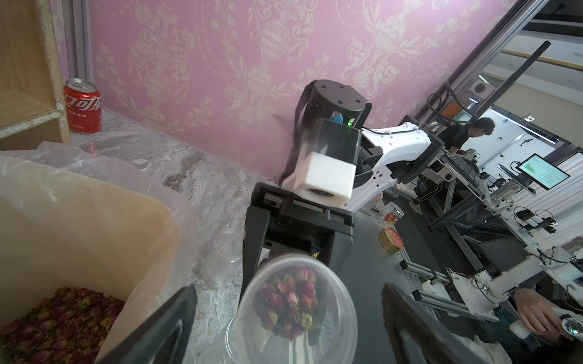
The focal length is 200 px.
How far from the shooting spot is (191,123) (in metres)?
0.726

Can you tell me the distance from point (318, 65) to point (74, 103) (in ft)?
2.059

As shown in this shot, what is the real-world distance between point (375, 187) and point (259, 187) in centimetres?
39.6

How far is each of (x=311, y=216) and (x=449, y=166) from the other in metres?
0.640

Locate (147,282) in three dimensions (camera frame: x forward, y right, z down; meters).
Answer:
(0.185, -0.128, 0.088)

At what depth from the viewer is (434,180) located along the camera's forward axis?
2.660 feet

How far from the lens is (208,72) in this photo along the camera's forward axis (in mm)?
631

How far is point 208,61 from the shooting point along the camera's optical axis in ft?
2.011

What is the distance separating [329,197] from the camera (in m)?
0.126

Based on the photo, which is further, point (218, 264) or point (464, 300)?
point (464, 300)

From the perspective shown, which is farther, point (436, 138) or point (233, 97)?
point (233, 97)

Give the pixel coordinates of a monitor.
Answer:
(544, 170)

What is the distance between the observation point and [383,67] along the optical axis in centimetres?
61.9

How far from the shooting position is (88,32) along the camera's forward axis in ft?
1.858

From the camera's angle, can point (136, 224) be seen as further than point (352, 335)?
Yes

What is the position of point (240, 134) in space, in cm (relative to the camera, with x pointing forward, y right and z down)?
(75.0, -17.8, -15.2)

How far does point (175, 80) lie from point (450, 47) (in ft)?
2.703

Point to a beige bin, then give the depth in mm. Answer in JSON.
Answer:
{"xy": [79, 235], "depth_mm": 221}

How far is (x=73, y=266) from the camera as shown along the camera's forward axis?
27.5 centimetres
